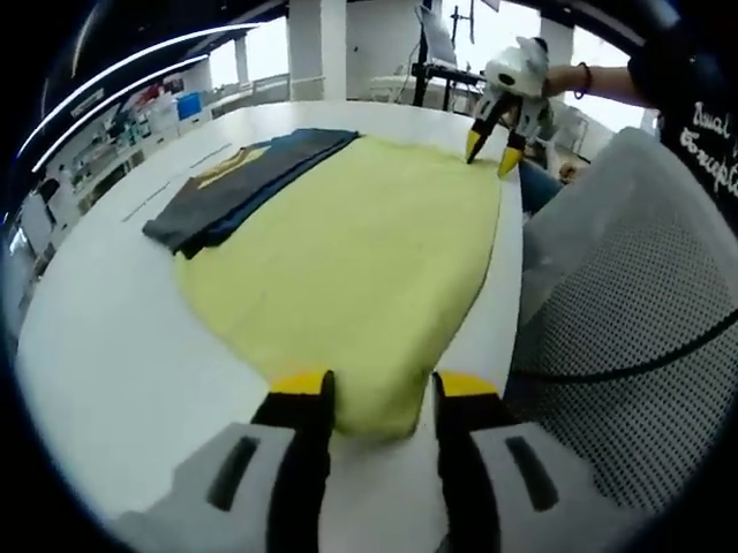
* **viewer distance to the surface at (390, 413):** 11.1cm
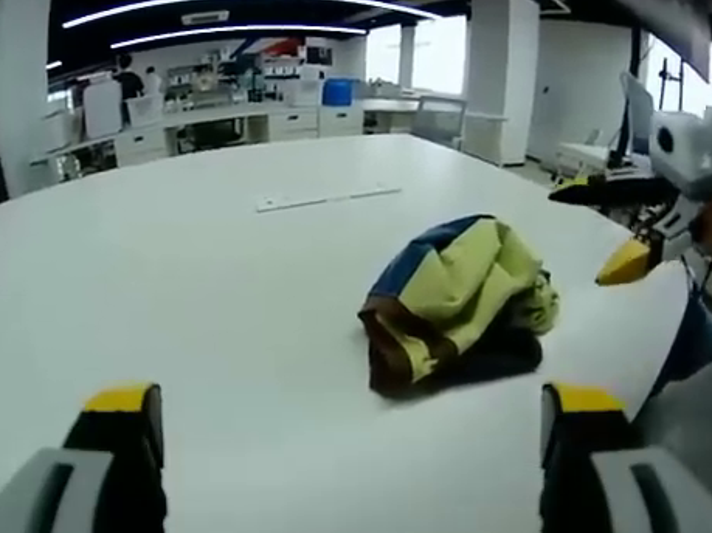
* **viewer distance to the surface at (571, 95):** 364.4cm
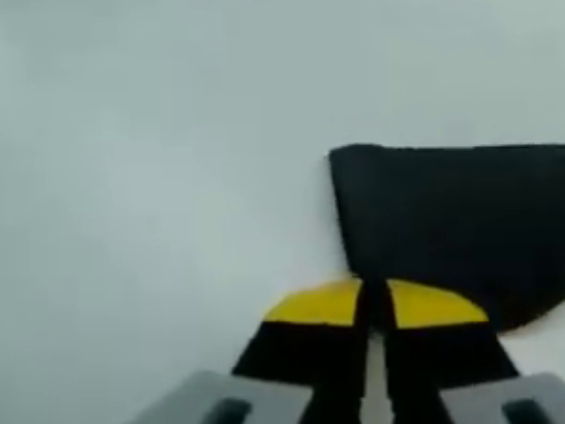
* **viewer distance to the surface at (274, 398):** 7.1cm
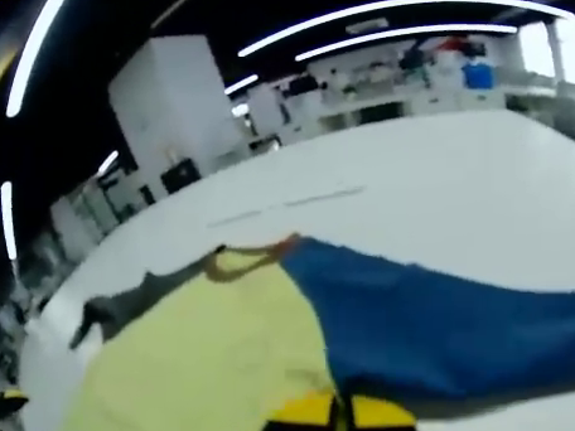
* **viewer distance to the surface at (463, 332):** 11.3cm
